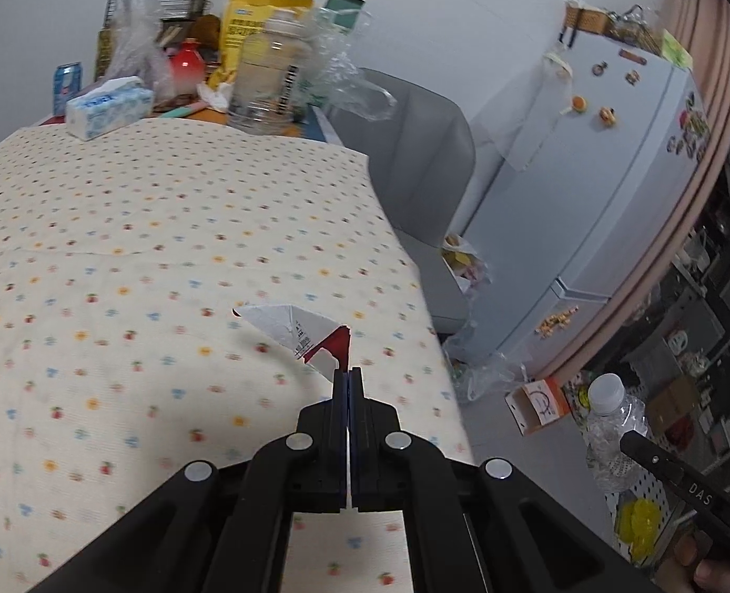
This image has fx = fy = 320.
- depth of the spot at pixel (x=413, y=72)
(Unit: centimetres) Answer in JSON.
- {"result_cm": 83.6}
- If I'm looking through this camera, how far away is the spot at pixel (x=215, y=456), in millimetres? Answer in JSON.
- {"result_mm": 139}
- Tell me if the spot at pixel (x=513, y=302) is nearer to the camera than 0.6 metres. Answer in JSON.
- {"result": false}
